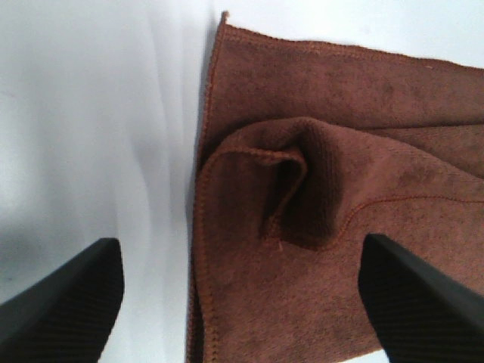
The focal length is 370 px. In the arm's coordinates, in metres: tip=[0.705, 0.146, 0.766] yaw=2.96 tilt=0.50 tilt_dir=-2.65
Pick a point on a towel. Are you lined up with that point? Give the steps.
Towel: at (333, 144)
Where the gripper would land: (201, 234)
Gap right in the picture ≈ 0.048 m
Gap up in the picture ≈ 0.039 m
Picture right, in the arm's axes = (cos(yaw), sin(yaw)) = (cos(2.96), sin(2.96)) = (-0.984, 0.181)
Picture up, in the arm's axes = (-sin(yaw), cos(yaw)) = (-0.181, -0.984)
Move = gap right · picture right + gap up · picture up = 0.048 · (-0.984, 0.181) + 0.039 · (-0.181, -0.984) = (-0.054, -0.030) m
Target = tip + move = (0.705, 0.146) + (-0.054, -0.030) = (0.651, 0.116) m
Length of the move = √((-0.054)² + (-0.030)²) = 0.062 m
Lined up (within 0.02 m)? 0.062 ≥ 0.02, so no
